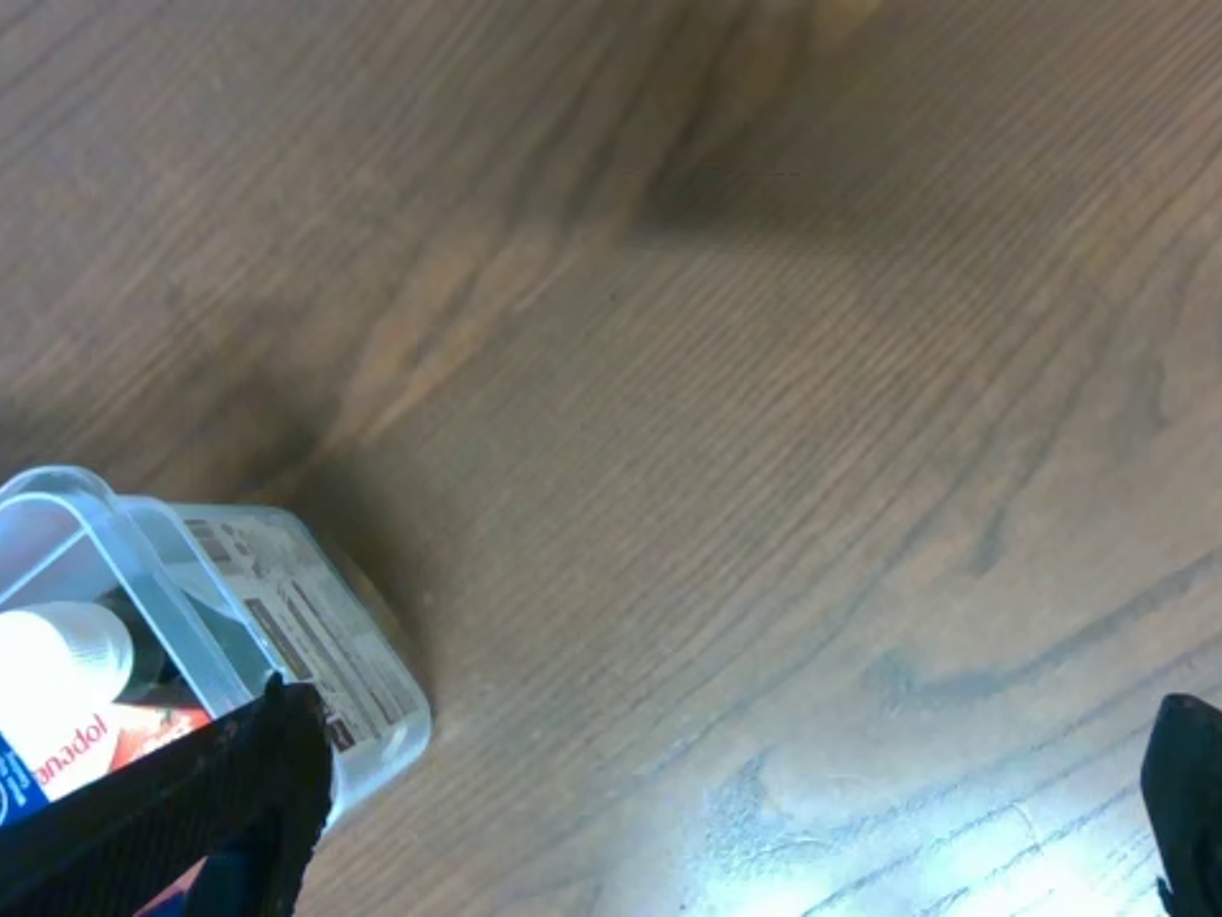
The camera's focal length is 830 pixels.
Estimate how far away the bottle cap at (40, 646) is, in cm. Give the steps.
Physical size: about 2.6 cm
Edge pixels: (30, 610), (59, 713)
Size in the image = sqrt((59 - 30)^2 + (713 - 610)^2) = 107 px
Distance from the camera = focal length * physical size / size in the image = 830 * 2.6 / 107 = 20.2 cm
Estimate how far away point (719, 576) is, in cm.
29.2
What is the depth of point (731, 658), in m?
0.29
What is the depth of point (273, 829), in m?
0.09
